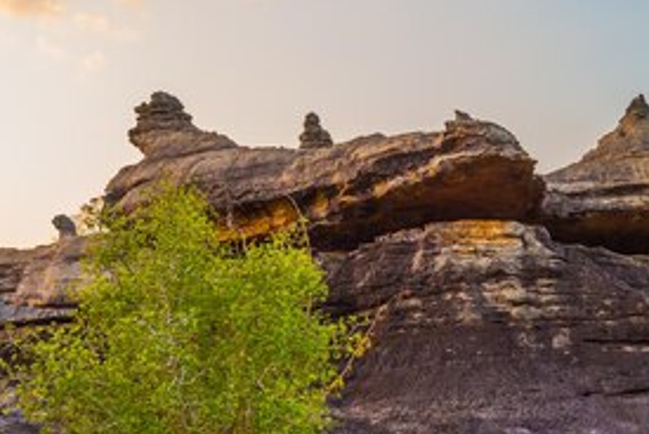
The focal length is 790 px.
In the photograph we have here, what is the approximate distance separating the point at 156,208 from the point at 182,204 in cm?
23

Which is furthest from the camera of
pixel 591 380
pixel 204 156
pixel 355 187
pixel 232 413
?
pixel 204 156

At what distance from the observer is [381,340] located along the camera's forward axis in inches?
553

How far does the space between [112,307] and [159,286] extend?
47 centimetres

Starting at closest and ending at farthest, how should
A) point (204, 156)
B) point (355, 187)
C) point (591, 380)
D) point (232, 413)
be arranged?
point (232, 413) < point (591, 380) < point (355, 187) < point (204, 156)

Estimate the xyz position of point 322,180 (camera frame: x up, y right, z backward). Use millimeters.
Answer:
(759, -16, -16245)

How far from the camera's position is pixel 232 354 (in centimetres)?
672

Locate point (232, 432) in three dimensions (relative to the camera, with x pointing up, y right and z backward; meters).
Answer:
(-1.77, -0.74, -6.60)

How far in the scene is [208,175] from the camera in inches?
696

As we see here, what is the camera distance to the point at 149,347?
644 centimetres

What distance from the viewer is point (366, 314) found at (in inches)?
562

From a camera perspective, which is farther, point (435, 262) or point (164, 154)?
point (164, 154)

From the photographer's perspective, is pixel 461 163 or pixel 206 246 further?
pixel 461 163

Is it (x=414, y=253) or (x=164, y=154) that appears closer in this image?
(x=414, y=253)

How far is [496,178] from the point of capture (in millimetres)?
14802

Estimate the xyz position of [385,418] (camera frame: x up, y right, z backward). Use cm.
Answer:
(-314, 98, -1235)

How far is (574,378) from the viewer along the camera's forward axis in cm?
1285

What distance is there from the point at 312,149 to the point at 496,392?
7528mm

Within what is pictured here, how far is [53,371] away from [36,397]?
380mm

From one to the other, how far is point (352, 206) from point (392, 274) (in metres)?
1.80

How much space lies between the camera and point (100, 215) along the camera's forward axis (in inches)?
309

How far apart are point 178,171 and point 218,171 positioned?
1.20 metres

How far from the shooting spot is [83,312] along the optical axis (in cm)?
756
